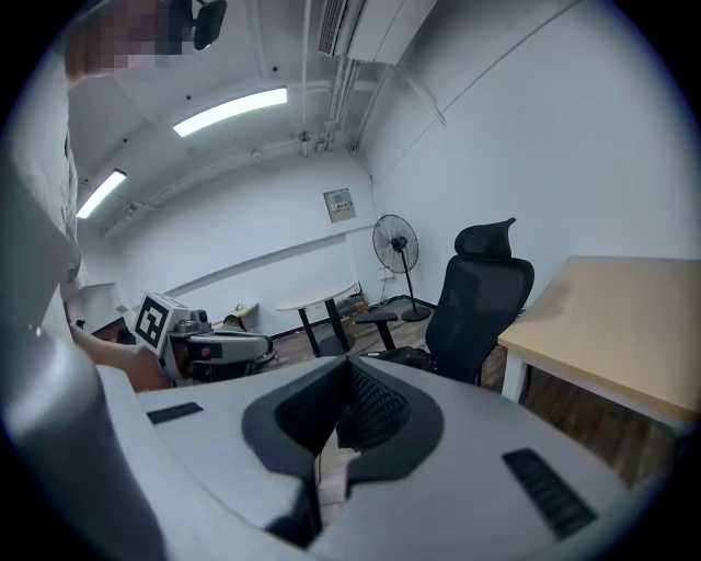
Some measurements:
3D distance between the chair at <483, 295> and the spot at pixel <266, 304>: 9.4 ft
the chair at <483, 295> depth from viewpoint: 1.8 ft
camera depth of the spot at pixel <338, 226>: 8.8 ft
the spot at pixel <266, 304> or the spot at pixel <394, 238> farther away: The spot at pixel <266, 304>
the spot at pixel <338, 226> ↔ the spot at pixel <292, 290> distance: 4.4 ft
measured depth of the spot at pixel <347, 312>: 8.4 ft
